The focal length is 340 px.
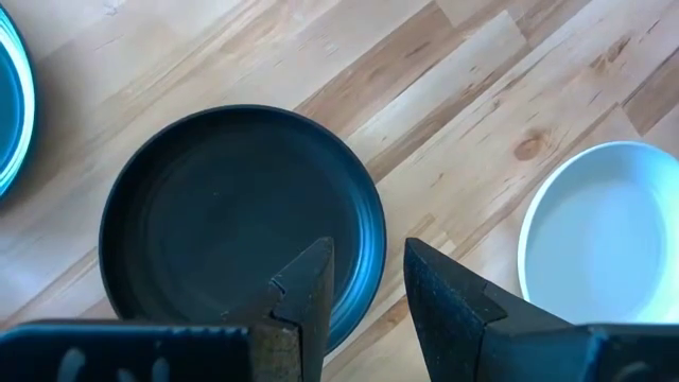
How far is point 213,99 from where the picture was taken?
262 millimetres

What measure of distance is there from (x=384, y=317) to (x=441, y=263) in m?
0.223

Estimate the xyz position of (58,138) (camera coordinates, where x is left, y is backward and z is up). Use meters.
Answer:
(0.203, -0.244, 0.040)

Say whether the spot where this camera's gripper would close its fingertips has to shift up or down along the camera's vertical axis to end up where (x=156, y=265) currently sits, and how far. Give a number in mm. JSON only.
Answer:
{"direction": "down", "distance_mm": 33}

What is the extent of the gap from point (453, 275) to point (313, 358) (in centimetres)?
3.5

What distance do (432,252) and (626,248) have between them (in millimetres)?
340

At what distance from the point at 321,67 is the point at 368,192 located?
4.23 inches

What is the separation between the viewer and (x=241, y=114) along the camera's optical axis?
244 millimetres

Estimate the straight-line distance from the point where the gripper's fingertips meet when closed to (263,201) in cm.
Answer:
17.1

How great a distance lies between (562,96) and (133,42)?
36.3cm

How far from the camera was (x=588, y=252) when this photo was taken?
317 mm

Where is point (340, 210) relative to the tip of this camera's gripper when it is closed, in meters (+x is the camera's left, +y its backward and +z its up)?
(0.012, -0.162, 0.006)

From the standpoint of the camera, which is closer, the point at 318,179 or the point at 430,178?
the point at 318,179

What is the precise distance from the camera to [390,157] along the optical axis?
287mm

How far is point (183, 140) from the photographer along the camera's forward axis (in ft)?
0.788

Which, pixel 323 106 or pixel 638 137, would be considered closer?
pixel 323 106

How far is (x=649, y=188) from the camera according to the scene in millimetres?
322

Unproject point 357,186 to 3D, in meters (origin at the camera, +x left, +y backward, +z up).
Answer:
(-0.012, -0.265, 0.006)

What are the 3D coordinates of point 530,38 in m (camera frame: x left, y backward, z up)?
(-0.170, -0.305, 0.139)

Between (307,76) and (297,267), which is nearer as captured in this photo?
(297,267)

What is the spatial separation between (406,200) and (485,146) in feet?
0.281

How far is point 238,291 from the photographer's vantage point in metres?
0.262

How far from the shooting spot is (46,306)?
0.246m

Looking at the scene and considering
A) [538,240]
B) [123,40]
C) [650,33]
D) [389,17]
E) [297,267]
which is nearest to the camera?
[297,267]

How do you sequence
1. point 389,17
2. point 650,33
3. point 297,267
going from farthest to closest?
point 650,33 → point 389,17 → point 297,267

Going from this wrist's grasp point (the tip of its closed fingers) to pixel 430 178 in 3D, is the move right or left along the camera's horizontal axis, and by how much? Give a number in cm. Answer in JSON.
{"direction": "right", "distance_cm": 6.5}

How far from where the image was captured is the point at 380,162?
11.23 inches
